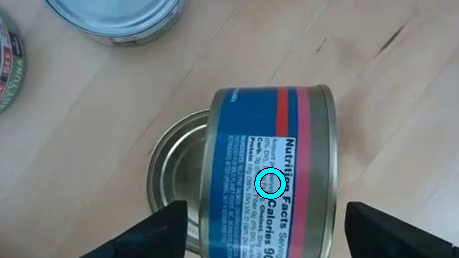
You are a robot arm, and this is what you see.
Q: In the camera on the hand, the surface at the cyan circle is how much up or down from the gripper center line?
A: Up by 0.011 meters
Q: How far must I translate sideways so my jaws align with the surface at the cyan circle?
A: Right by 0.004 meters
